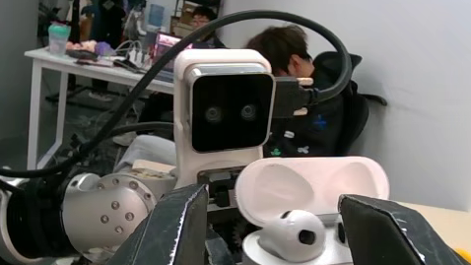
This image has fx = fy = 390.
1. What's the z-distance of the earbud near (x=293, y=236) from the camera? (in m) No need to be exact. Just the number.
0.11
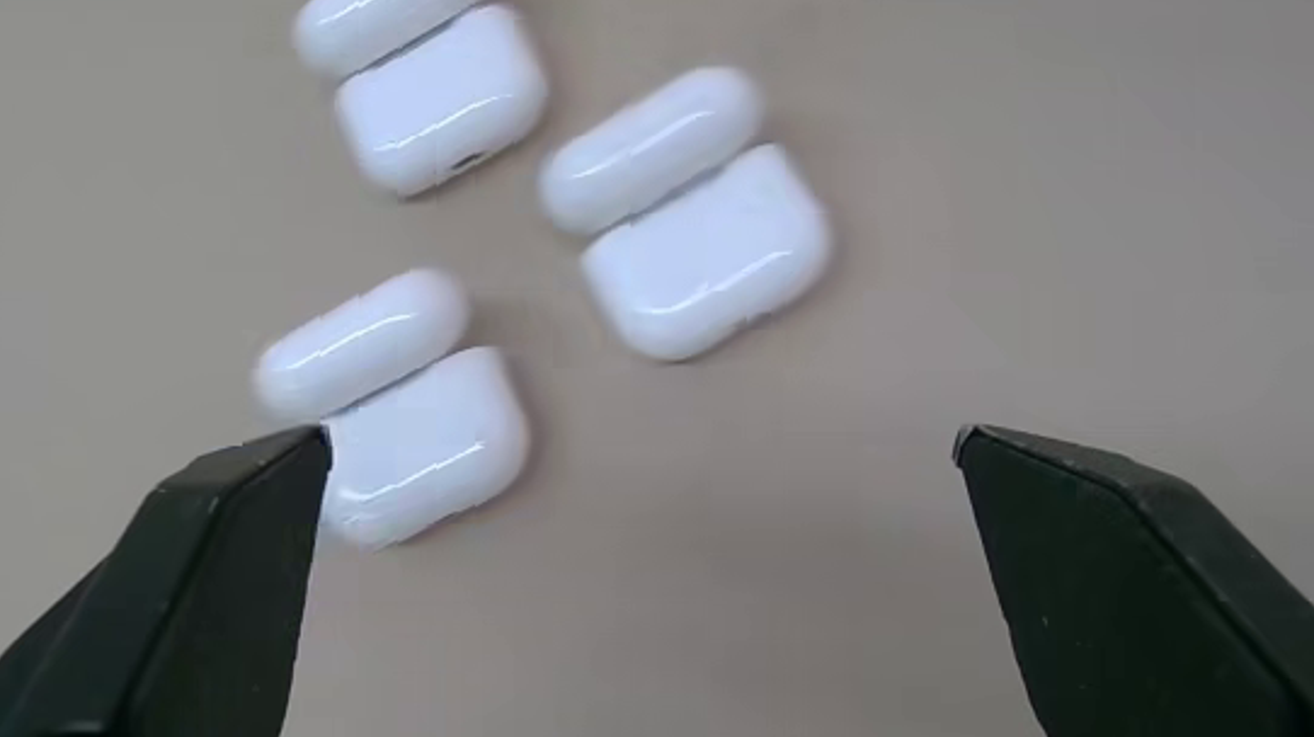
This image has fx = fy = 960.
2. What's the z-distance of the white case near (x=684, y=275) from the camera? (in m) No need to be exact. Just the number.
0.20
